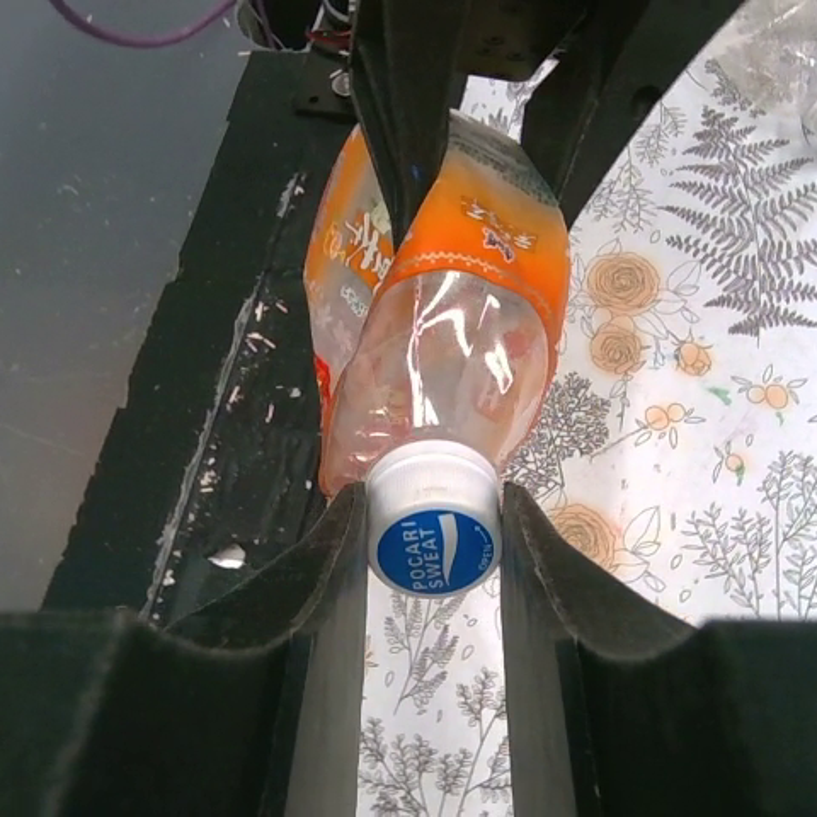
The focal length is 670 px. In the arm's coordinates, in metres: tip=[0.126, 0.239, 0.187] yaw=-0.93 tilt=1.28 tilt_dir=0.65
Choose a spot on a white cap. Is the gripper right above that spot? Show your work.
White cap: at (433, 489)
Going straight down, the gripper lands at: (440, 502)
Gap right in the picture ≈ 0.000 m
Gap up in the picture ≈ -0.002 m
Picture right, in the arm's axes = (cos(yaw), sin(yaw)) = (cos(-0.93), sin(-0.93)) = (0.598, -0.802)
Picture up, in the arm's axes = (-sin(yaw), cos(yaw)) = (0.802, 0.598)
Move = gap right × picture right + gap up × picture up = 0.000 × (0.598, -0.802) + (-0.002) × (0.802, 0.598) = (-0.002, -0.001) m
Goal = tip + move = (0.126, 0.239) + (-0.002, -0.001) = (0.124, 0.238) m
Distance to move = √((-0.002)² + (-0.001)²) = 0.002 m
Lined up (within 0.02 m)? 0.002 < 0.02, so yes
